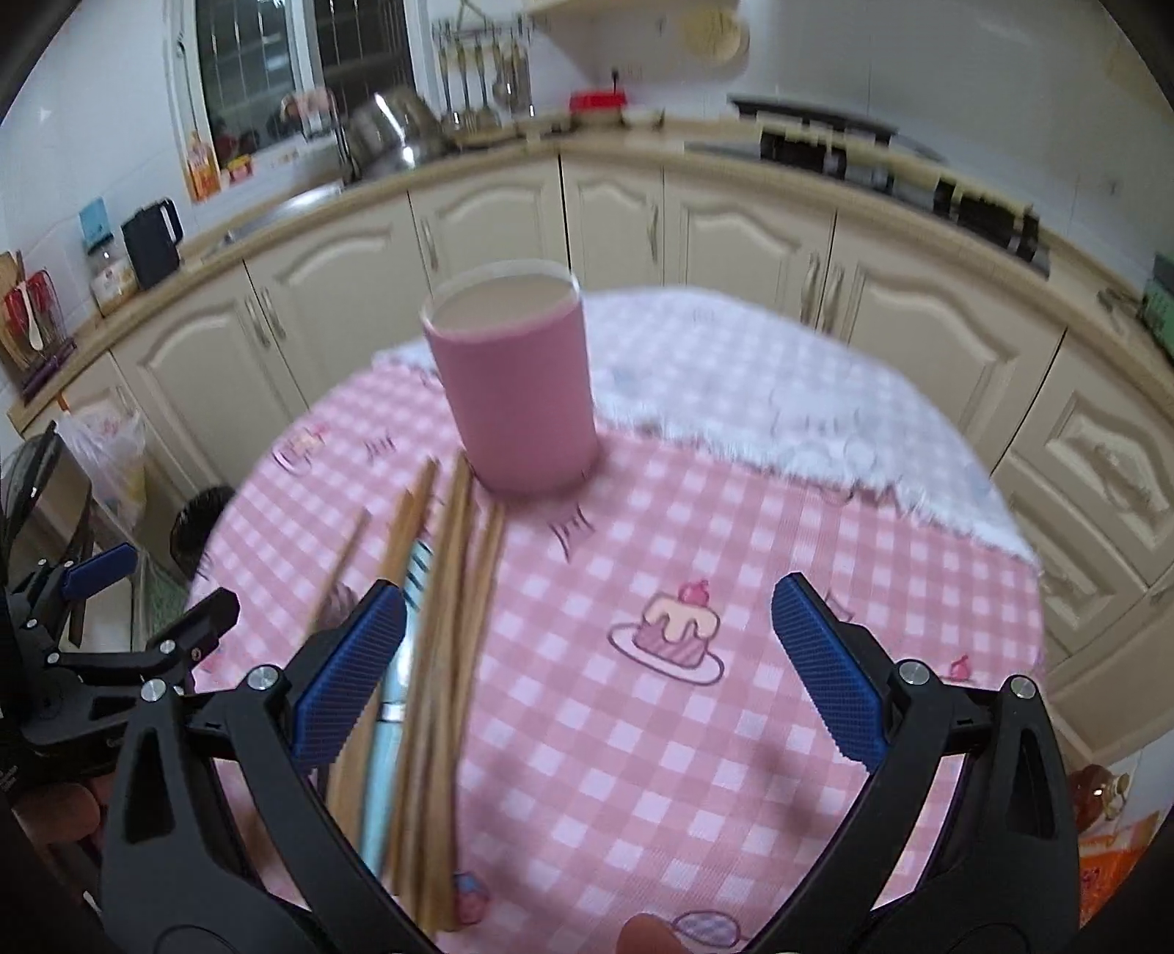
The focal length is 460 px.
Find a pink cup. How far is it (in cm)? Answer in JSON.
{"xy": [503, 329], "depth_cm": 18.7}
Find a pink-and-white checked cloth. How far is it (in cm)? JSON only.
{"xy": [650, 756], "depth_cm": 15.5}
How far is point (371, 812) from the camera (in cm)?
13.0
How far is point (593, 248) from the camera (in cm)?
116.3
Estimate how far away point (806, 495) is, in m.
0.25
